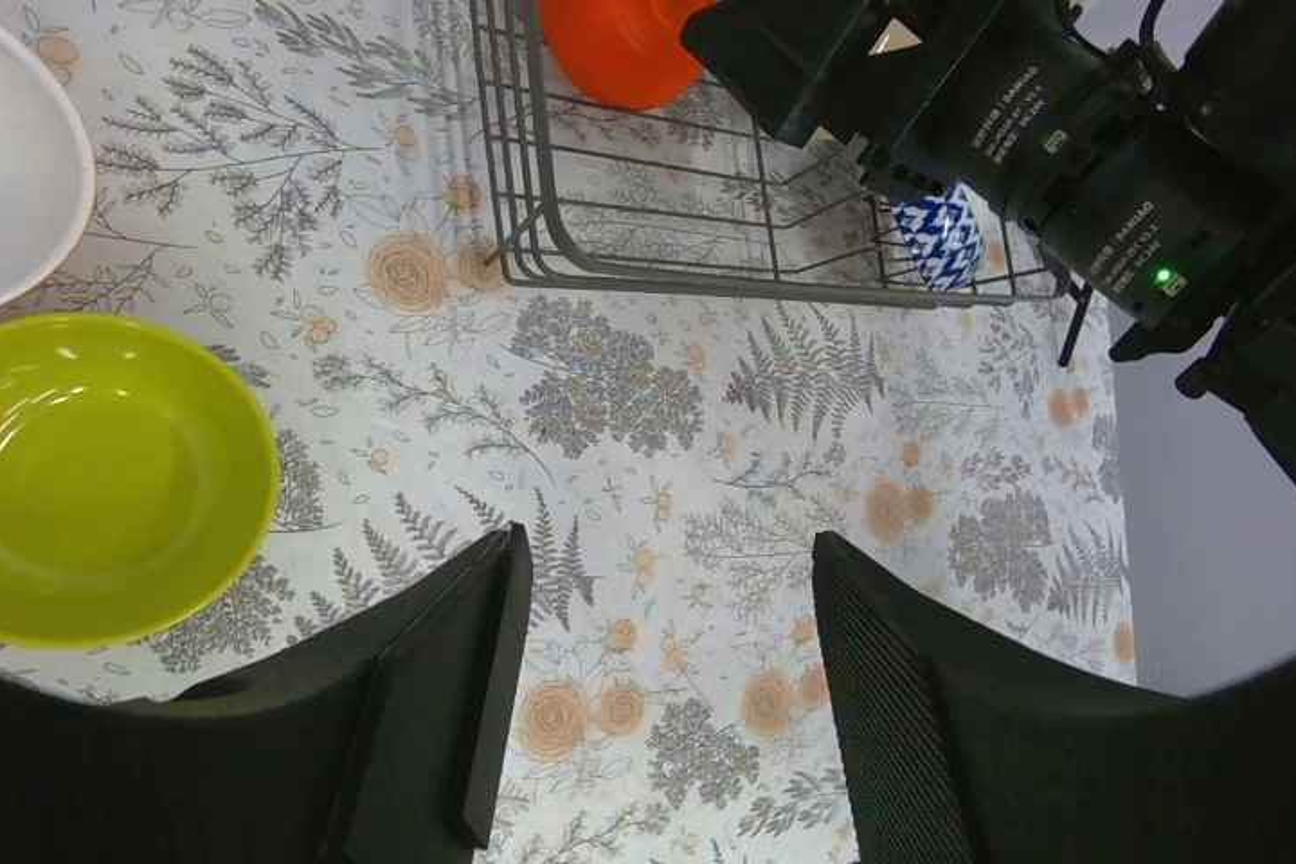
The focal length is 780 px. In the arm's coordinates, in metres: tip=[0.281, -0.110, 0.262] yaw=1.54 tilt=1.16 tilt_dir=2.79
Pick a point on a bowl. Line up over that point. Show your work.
Bowl: at (92, 445)
Going straight down, the gripper lands at: (344, 561)
Error right in the picture ≈ -0.097 m
Error up in the picture ≈ 0.041 m
Picture right, in the arm's axes = (cos(yaw), sin(yaw)) = (cos(1.54), sin(1.54)) = (0.031, 1.000)
Picture up, in the arm's axes = (-sin(yaw), cos(yaw)) = (-1.000, 0.031)
Move = error right × picture right + error up × picture up = -0.097 × (0.031, 1.000) + 0.041 × (-1.000, 0.031) = (-0.044, -0.096) m
New position = tip + move = (0.281, -0.110) + (-0.044, -0.096) = (0.237, -0.206) m
Distance to move = √((-0.044)² + (-0.096)²) = 0.106 m
Already lined up (within 0.02 m)? 0.106 ≥ 0.02, so no
